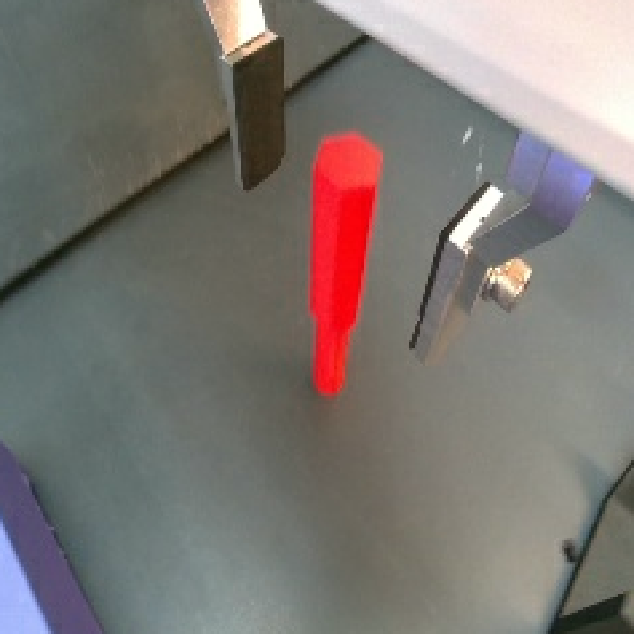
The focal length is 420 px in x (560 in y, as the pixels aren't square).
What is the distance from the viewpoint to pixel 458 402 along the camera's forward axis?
0.208 metres

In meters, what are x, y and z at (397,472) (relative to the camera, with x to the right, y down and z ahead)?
(0.037, 0.053, 0.190)

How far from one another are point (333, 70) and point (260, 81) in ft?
0.791

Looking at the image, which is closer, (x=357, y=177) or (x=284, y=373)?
(x=357, y=177)

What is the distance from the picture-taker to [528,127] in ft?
0.228

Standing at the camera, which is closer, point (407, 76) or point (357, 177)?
point (357, 177)

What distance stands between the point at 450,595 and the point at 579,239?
191mm

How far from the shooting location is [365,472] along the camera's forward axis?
19.0 cm

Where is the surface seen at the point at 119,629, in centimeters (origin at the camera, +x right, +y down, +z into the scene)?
(-7.6, 9.0, 15.7)

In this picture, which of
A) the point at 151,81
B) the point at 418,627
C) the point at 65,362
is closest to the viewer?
the point at 418,627

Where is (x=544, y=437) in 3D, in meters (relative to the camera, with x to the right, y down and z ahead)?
(0.109, 0.044, 0.201)

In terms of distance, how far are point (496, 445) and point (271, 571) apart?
112 millimetres

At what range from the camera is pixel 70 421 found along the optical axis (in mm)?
195

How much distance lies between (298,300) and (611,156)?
0.590ft

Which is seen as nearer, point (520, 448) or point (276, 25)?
point (520, 448)

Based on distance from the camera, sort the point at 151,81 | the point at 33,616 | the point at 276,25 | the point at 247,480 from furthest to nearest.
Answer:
the point at 276,25 → the point at 151,81 → the point at 247,480 → the point at 33,616

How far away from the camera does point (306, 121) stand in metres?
0.311

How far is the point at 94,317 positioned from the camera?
0.223 meters

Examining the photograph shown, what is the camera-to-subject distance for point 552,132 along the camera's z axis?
0.220ft

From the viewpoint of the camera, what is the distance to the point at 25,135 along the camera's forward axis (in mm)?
223

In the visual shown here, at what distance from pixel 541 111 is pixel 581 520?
16.9 centimetres

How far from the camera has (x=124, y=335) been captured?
21.8cm

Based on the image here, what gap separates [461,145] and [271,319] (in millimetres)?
177
